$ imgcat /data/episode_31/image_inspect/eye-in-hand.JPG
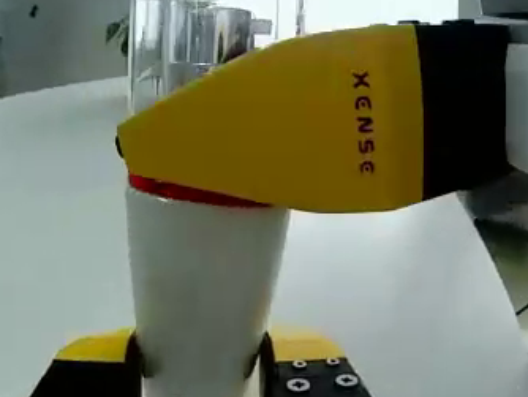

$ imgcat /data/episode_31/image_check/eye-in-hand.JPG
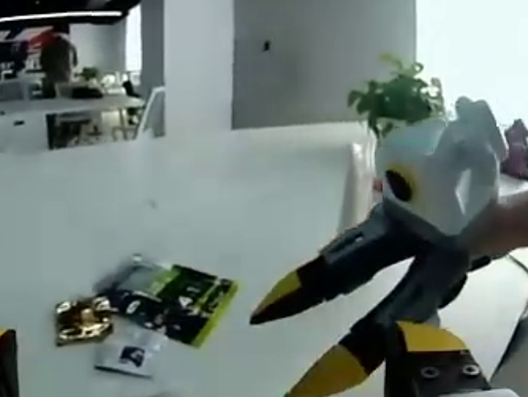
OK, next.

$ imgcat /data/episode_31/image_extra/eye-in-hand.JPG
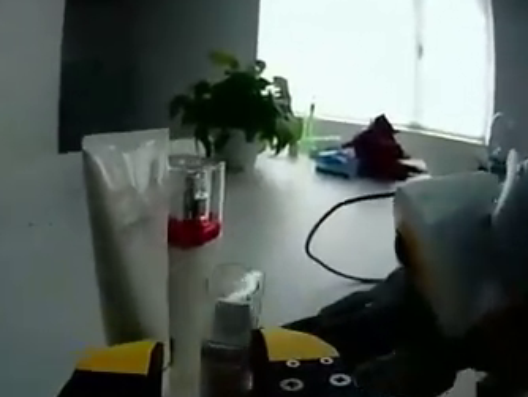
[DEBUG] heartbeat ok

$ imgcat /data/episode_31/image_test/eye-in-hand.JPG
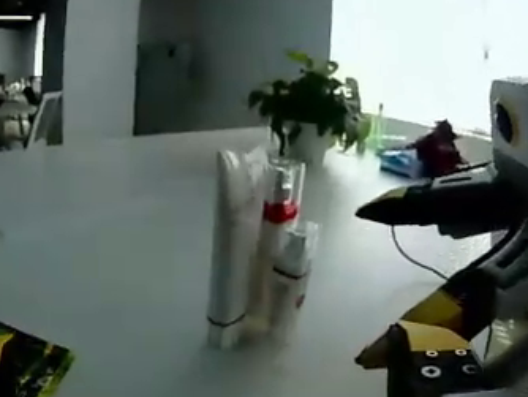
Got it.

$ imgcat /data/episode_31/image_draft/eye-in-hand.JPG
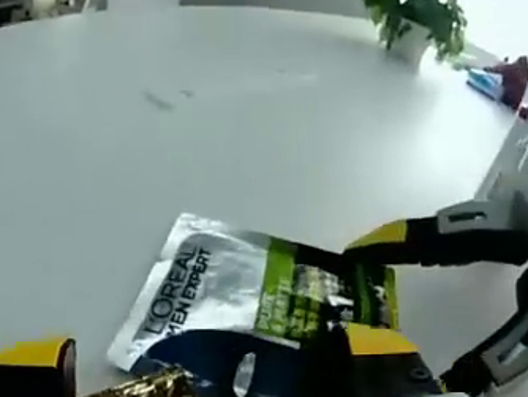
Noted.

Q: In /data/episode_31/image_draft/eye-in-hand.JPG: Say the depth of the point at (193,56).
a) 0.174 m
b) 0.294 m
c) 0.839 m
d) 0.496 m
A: d
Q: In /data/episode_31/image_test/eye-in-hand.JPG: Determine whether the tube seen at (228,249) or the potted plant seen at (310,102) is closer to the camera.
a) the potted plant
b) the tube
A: b
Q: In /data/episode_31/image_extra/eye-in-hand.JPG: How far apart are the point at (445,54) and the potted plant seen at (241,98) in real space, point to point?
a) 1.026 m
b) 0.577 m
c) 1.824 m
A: c
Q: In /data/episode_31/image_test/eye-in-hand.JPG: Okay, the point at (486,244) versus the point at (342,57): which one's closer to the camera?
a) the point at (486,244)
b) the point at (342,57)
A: a
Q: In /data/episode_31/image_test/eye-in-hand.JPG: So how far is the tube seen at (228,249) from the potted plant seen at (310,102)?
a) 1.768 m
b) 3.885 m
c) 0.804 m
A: c
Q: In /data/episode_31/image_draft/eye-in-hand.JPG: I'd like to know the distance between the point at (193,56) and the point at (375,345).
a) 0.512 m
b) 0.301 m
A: a
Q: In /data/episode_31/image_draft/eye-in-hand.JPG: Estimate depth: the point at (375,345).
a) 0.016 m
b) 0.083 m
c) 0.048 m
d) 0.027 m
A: b
